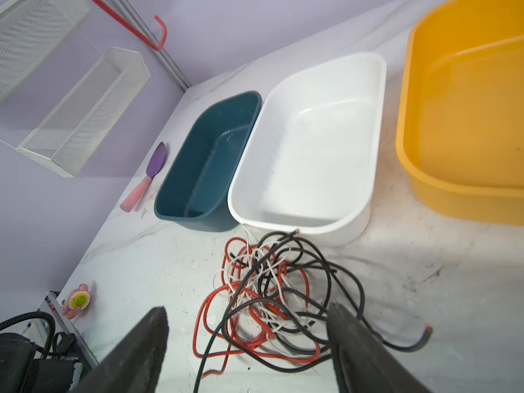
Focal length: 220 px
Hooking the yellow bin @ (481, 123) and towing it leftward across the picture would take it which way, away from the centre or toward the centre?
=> toward the centre
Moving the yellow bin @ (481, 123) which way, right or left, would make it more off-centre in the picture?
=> right
